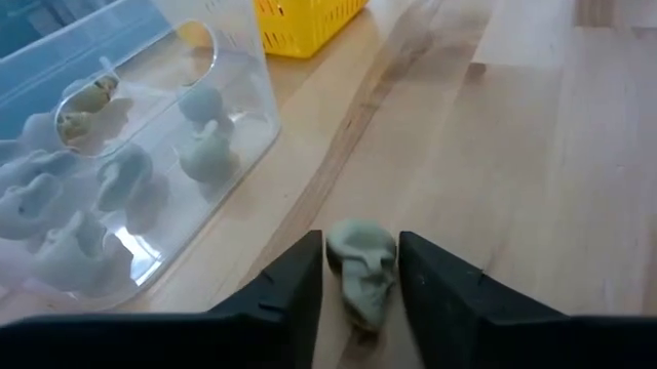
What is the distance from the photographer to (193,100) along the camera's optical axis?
118 mm

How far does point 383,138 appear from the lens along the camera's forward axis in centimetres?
15.3

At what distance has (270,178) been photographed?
0.494 ft

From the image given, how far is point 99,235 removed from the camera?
12.4cm

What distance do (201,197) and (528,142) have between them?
136 millimetres

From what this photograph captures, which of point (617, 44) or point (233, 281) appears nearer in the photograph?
point (233, 281)

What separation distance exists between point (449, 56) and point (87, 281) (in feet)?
0.653

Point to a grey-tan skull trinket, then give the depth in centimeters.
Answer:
(361, 272), 9.8 centimeters

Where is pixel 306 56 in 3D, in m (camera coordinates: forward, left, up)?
(0.216, 0.016, 0.085)

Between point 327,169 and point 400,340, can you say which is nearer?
point 400,340

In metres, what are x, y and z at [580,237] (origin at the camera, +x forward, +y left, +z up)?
(0.104, -0.079, -0.016)

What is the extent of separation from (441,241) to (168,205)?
0.105 m

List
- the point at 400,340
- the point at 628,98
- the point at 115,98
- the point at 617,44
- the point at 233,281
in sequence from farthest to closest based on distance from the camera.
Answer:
the point at 115,98 → the point at 617,44 → the point at 628,98 → the point at 233,281 → the point at 400,340

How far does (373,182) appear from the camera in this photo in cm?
13.6

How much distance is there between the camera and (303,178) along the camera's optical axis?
146 mm

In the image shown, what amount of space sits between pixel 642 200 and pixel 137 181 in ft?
0.633

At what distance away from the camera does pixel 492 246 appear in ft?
0.355

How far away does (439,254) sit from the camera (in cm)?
8.6
